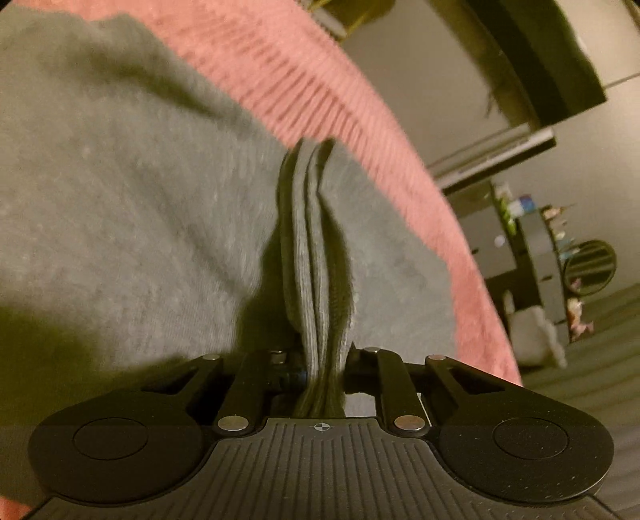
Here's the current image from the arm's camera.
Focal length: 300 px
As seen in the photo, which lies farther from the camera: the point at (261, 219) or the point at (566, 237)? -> The point at (566, 237) lies farther out.
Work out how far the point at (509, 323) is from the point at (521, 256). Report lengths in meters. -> The distance is about 0.38m.
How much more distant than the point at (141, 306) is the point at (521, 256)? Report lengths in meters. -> It's 1.25m farther away.
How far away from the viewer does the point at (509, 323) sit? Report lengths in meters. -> I'd estimate 1.42m.
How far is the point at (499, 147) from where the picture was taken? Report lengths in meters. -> Maybe 1.37m.
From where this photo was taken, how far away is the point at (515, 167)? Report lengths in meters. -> Close to 1.36m.
